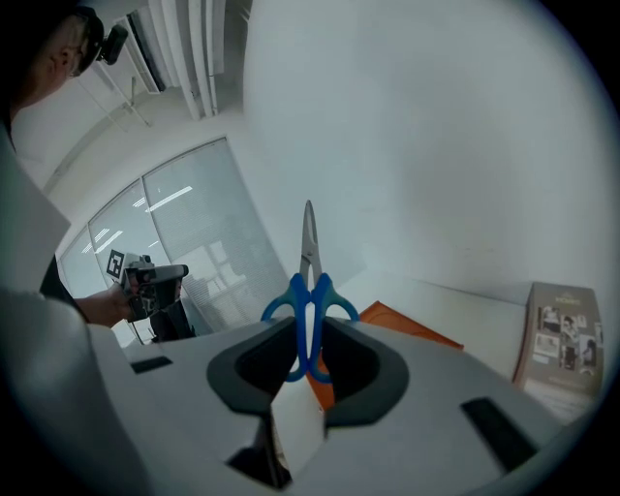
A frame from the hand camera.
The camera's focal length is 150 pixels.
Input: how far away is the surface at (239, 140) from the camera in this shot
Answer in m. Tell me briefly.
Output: Measured from the camera, the surface at (239, 140) is 1.243 m away.
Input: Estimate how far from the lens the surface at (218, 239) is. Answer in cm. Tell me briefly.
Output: Along the camera's viewing axis, the surface at (218, 239) is 127.0 cm out.
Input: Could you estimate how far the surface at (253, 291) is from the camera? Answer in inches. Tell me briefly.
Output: The distance from the camera to the surface at (253, 291) is 55.8 in.
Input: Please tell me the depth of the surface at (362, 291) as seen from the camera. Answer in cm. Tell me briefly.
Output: From the lens, the surface at (362, 291) is about 56.6 cm away.
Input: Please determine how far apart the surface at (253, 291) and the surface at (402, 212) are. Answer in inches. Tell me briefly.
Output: The straight-line distance between the surface at (253, 291) and the surface at (402, 212) is 57.2 in.
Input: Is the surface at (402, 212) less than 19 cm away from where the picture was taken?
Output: no
